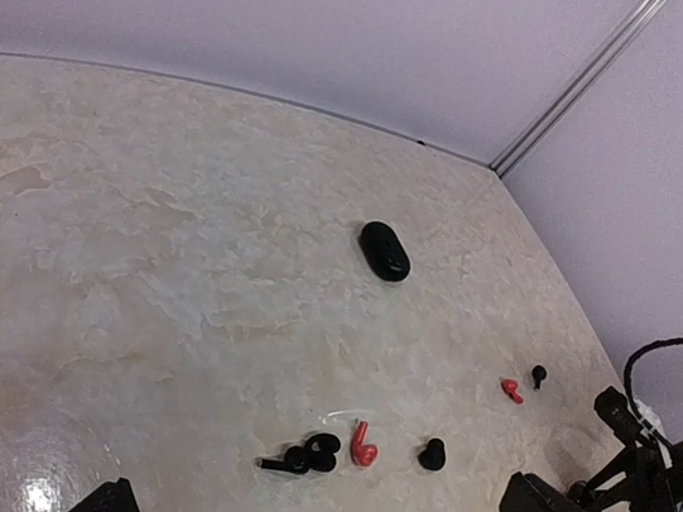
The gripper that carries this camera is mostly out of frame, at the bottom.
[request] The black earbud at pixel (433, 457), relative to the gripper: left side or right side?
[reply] right
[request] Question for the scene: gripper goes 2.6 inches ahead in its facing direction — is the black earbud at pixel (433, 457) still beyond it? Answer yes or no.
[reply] yes
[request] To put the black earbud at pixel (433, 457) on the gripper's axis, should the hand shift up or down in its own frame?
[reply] down
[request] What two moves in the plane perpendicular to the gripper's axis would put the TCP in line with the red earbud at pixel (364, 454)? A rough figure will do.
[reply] right: 1 inch; down: 5 inches
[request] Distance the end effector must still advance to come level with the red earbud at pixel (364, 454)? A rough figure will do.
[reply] 6 inches
